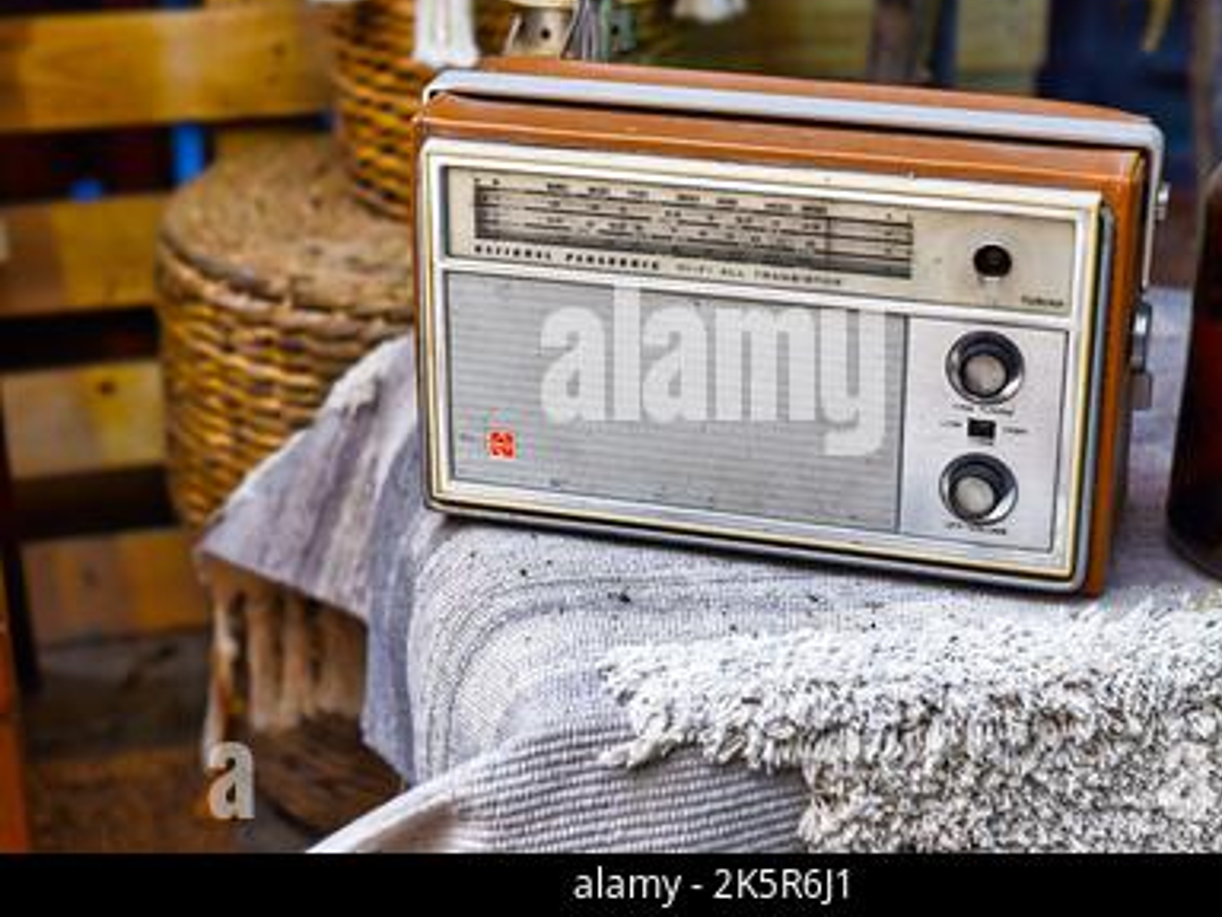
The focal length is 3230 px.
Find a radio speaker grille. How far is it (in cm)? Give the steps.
Location: (663, 456)
Edges: (450, 364), (898, 447)
Span in pixels = √((898 − 450)² + (447 − 364)²) = 456 px
Physical span ≈ 17.3 cm
Distance = focal length × physical span / span in pixels = 3230 × 17.3 / 456 = 122.5 cm
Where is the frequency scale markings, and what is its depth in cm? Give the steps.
Location: (695, 224)
Edges: (475, 205), (911, 243)
Span in pixels = √((911 − 475)² + (243 − 205)²) = 438 px
Physical span ≈ 16.2 cm
Distance = focal length × physical span / span in pixels = 3230 × 16.2 / 438 = 119.5 cm
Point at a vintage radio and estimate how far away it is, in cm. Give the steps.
Location: (784, 316)
Edges: (421, 265), (1140, 361)
Span in pixels = √((1140 − 421)² + (361 − 265)²) = 725 px
Physical span ≈ 27.0 cm
Distance = focal length × physical span / span in pixels = 3230 × 27.0 / 725 = 120.3 cm
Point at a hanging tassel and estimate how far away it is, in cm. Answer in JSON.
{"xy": [447, 4], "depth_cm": 162.2}
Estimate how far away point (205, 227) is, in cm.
173.9
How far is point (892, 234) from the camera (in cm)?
118.1
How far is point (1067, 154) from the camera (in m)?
1.18
